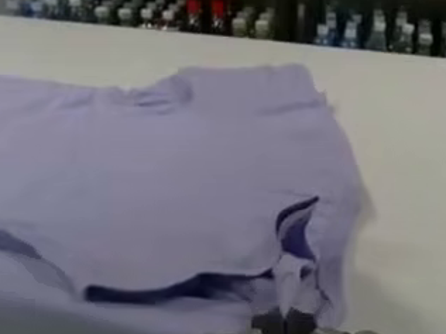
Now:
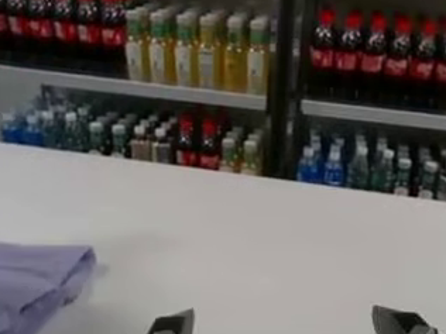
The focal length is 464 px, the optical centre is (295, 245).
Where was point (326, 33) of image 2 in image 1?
out of view
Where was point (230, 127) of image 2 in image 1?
[241, 7]
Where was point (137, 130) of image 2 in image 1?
[144, 13]
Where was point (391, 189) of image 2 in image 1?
hidden
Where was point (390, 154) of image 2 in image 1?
[410, 29]
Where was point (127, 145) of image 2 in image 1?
hidden
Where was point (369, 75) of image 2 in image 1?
out of view
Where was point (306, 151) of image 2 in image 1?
[321, 29]
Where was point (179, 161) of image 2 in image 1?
hidden
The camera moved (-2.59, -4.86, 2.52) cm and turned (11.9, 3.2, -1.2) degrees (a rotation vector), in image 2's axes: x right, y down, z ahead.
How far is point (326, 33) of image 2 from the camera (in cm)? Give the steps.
Match in image 1: out of view, so can't triangulate
Estimated depth ≈ 128.8 cm
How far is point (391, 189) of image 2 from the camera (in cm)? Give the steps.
Match in image 1: hidden, so can't triangulate
Estimated depth ≈ 148.6 cm
